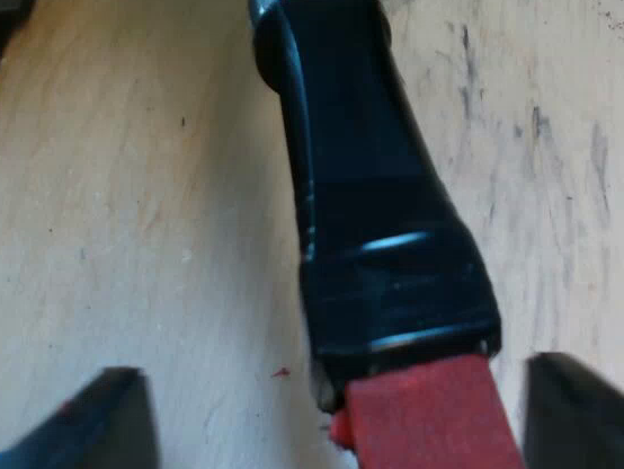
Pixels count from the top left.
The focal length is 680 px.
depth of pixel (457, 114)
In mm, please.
262 mm.
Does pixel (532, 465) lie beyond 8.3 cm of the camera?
Yes.
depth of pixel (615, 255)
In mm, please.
238 mm.
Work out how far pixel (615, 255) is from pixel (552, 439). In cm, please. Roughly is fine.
15 cm.
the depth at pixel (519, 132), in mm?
258 mm.
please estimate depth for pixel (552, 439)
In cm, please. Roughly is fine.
10 cm.
